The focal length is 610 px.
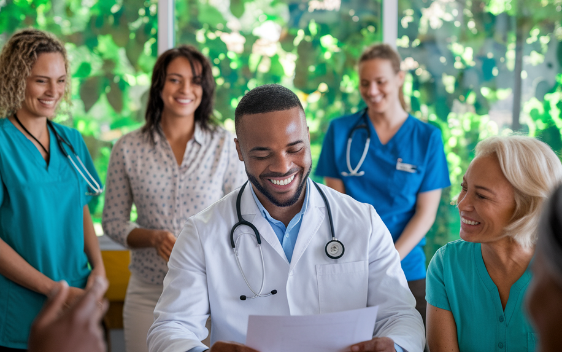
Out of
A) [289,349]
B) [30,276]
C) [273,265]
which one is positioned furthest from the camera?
[30,276]

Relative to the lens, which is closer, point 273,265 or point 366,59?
point 273,265

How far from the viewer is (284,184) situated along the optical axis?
6.27 ft

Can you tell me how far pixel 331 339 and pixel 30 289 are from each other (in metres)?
1.43

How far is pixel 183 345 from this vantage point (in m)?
1.57

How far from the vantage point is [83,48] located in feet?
12.5

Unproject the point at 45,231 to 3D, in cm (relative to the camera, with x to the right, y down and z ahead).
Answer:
(-92, 22, 240)

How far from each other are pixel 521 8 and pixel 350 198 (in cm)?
236

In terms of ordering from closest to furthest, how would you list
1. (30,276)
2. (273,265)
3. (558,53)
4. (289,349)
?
(289,349) → (273,265) → (30,276) → (558,53)

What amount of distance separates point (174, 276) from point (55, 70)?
1132mm

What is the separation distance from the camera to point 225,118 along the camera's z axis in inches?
151

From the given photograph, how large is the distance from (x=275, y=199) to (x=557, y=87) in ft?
8.52

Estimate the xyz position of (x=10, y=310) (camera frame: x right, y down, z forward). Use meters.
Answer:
(-1.04, 0.52, 2.34)

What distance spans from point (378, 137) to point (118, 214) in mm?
1308

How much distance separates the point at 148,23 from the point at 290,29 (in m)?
0.88

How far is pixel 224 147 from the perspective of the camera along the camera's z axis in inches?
108

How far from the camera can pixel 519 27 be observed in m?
3.74

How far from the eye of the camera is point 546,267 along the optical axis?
32.7 inches

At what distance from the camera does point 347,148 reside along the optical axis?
3.08 meters

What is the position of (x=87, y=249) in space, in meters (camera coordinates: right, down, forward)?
(-0.85, 0.32, 2.67)

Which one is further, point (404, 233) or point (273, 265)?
point (404, 233)

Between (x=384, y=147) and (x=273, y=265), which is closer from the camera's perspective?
(x=273, y=265)

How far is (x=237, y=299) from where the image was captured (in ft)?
5.97
